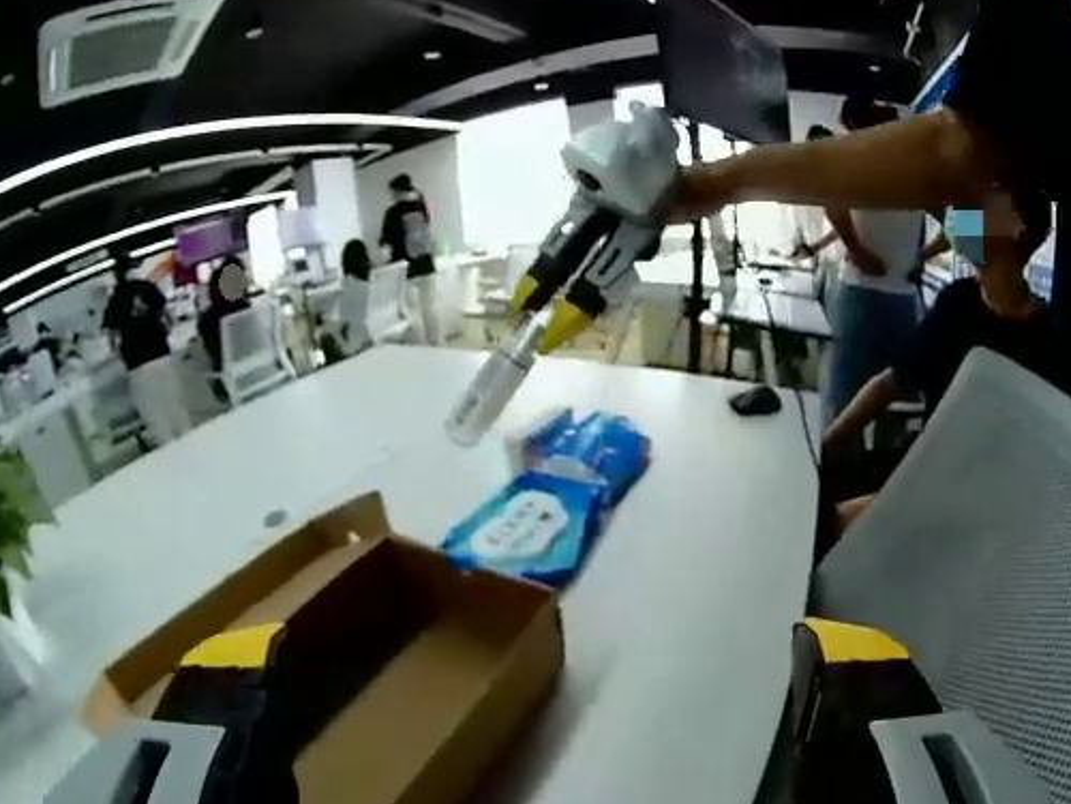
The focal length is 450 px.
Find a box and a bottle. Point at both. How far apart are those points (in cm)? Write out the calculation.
Box: pixel (453, 657), depth: about 32.9 cm
Bottle: pixel (510, 363), depth: about 34.2 cm
Offset across the image: about 23.9 cm
Depth offset = 34.2 - 32.9 = 1.3 cm
Distance = sqrt(offset across the image^2 + depth offset^2) = sqrt(23.9^2 + 1.3^2) = 23.9 cm
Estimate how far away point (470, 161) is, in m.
5.199
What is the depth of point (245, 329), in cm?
219.5
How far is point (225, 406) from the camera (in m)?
2.341
